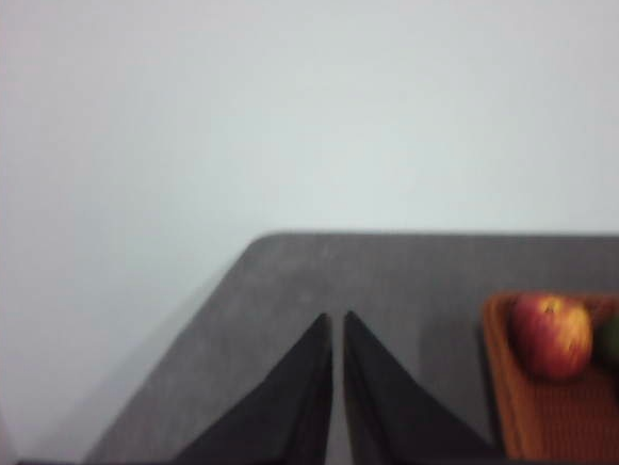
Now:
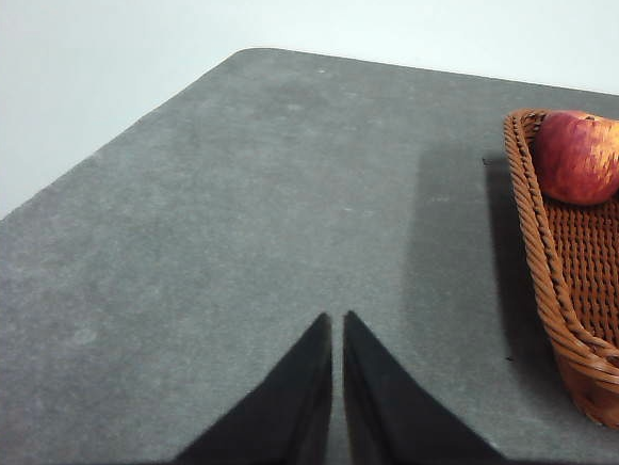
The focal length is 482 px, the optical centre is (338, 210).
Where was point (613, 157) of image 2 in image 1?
[575, 341]
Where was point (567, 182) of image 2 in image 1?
[541, 366]
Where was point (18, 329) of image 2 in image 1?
out of view
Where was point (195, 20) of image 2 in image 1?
[214, 220]
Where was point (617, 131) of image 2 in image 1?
[572, 318]
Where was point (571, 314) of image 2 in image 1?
out of view
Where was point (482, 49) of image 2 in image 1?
[460, 214]
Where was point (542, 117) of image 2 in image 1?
[513, 305]
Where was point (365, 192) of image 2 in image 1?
hidden
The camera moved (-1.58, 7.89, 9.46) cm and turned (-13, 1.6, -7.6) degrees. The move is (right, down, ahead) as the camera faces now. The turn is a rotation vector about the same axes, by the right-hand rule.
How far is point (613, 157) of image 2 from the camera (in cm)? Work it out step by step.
Same point in image 1: (575, 341)
Lens distortion: small
With the camera's turn undone = (575, 341) rotated by (13, -1.6, 7.6) degrees = (538, 255)
Parallax in y = 255 − 157 = 98 px
Pixels from centre = 255 − 210 = 45 px
Depth = (focal length × move down − pixels from centre × move ahead) ÷ parallax = (482 × 7.89 − 45 × 9.46) ÷ 98 = (3802.98 − 425.7) ÷ 98 = 3377.28 ÷ 98 = 34.5 cm
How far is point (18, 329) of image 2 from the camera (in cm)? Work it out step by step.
Same point in image 1: out of view, so can't triangulate
Estimated depth ≈ 25.4 cm
